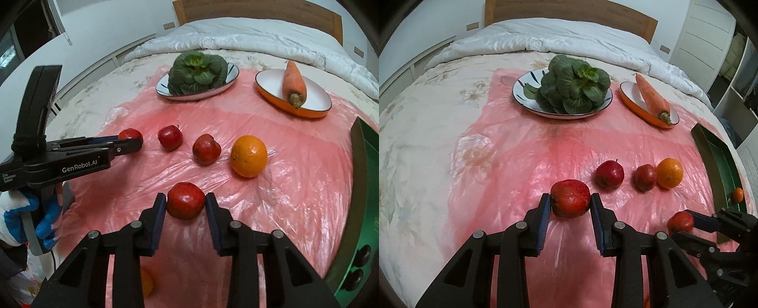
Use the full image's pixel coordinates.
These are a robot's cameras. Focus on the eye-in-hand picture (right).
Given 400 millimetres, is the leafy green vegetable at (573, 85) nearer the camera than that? Yep
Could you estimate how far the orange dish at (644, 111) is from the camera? 253 millimetres or so.
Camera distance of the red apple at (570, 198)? Maybe 113 millimetres.
